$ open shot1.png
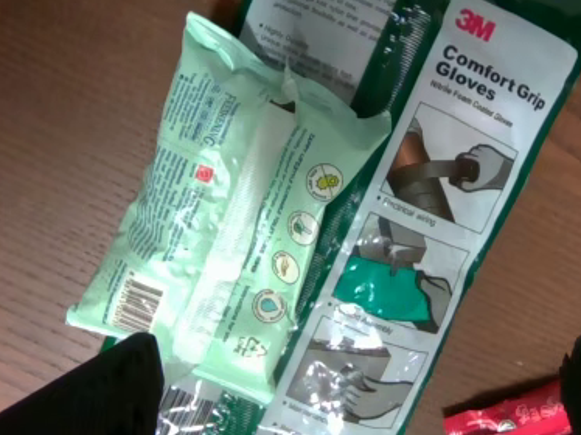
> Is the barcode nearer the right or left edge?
left
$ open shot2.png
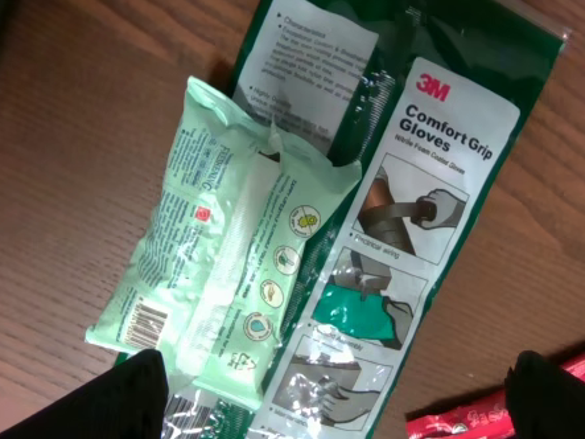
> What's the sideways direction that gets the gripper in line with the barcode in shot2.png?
left
